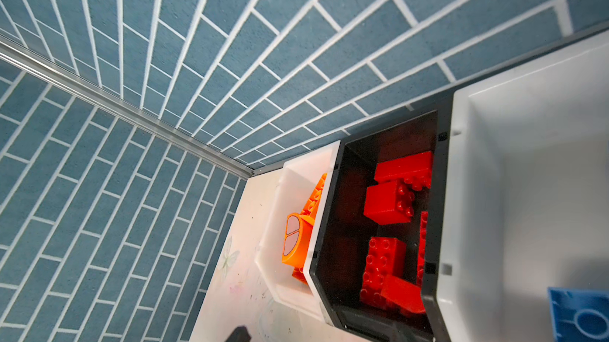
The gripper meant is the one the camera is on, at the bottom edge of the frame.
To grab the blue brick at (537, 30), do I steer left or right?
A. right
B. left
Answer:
A. right
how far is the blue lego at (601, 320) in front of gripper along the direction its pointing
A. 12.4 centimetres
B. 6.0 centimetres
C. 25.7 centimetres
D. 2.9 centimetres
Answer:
D. 2.9 centimetres
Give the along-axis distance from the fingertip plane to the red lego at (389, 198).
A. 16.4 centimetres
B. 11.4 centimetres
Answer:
A. 16.4 centimetres
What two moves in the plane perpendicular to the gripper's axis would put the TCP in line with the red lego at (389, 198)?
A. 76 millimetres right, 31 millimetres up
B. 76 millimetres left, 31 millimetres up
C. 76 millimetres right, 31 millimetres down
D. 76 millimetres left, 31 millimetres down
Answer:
C. 76 millimetres right, 31 millimetres down
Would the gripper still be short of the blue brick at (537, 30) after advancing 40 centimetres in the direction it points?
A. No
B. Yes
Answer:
A. No
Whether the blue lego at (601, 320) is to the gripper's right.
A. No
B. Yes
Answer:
B. Yes
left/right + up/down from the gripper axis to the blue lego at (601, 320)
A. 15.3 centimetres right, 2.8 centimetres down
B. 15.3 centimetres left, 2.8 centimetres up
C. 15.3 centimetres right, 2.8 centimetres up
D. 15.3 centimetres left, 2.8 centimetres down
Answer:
A. 15.3 centimetres right, 2.8 centimetres down
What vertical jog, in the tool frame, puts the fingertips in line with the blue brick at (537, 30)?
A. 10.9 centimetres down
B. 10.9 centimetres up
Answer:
B. 10.9 centimetres up
